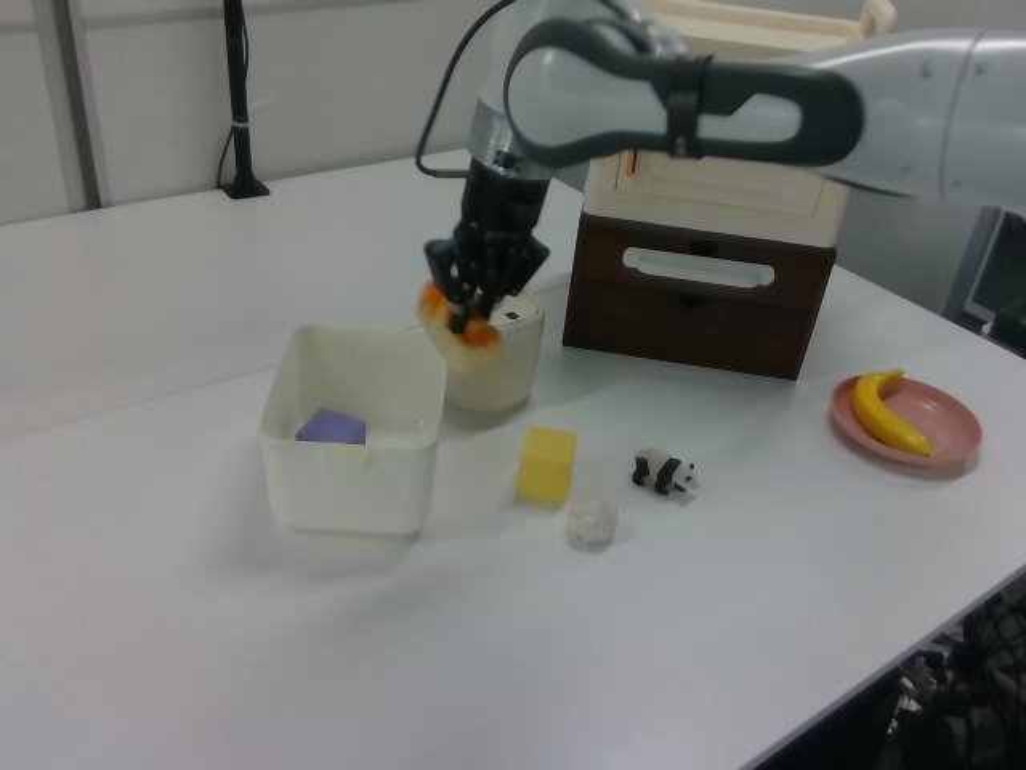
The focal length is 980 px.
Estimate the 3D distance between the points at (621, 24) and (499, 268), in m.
0.266
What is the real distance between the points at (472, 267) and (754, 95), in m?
0.346
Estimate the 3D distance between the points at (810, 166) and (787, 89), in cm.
5.3
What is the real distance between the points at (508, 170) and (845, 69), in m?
0.304
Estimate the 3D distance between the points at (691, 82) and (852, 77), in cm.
10.0
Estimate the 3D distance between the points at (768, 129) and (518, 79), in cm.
18.0
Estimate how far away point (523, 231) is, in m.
0.878
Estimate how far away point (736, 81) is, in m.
0.633
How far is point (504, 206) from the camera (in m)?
0.858
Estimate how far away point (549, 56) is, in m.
0.679
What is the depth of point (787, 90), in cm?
62.1
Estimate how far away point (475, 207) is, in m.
0.869
